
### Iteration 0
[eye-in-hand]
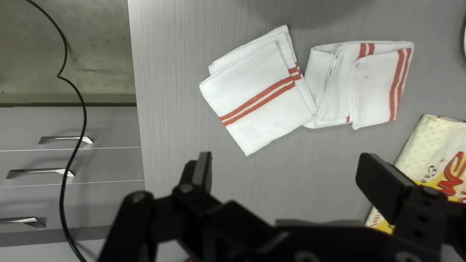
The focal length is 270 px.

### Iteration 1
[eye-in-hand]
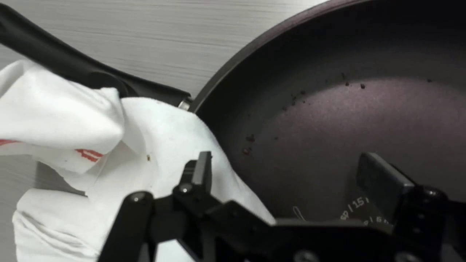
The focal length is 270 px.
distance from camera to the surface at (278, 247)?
Approx. 76 mm.
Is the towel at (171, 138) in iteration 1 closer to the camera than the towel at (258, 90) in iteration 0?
Yes.
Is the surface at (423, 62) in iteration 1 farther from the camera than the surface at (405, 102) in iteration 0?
No.
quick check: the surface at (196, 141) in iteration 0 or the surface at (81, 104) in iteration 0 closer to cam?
The surface at (196, 141) in iteration 0.
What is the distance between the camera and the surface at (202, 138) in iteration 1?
Approx. 182 mm.
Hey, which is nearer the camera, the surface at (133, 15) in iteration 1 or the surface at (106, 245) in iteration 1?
The surface at (106, 245) in iteration 1.
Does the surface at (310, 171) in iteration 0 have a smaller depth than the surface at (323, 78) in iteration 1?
No.
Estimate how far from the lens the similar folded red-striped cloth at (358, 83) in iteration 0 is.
Approx. 465 mm.
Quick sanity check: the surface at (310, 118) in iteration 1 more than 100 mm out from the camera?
Yes.
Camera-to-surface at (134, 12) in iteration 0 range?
Approx. 385 mm.
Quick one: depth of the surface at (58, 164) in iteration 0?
Approx. 831 mm.
